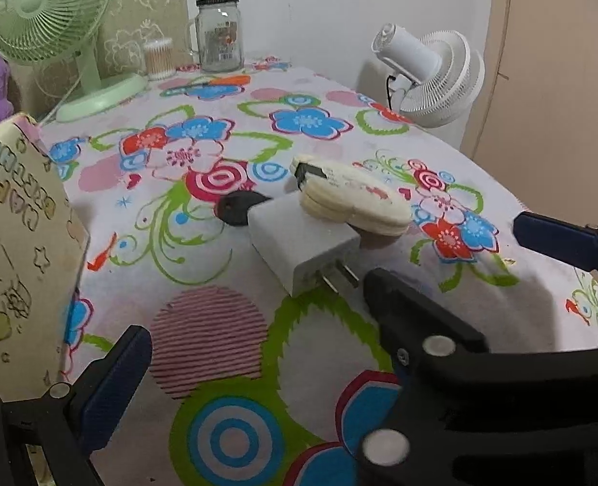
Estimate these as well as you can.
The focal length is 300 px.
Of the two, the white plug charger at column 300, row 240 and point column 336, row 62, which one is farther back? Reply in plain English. Point column 336, row 62 is farther.
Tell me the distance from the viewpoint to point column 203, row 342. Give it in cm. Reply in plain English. I'd estimate 12.3 centimeters.
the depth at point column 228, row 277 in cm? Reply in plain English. Around 15.0 centimeters.
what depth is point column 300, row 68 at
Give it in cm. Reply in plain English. I'd say 45.6 centimeters.
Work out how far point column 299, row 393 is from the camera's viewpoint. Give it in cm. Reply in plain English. The camera is 11.1 centimeters from point column 299, row 393.
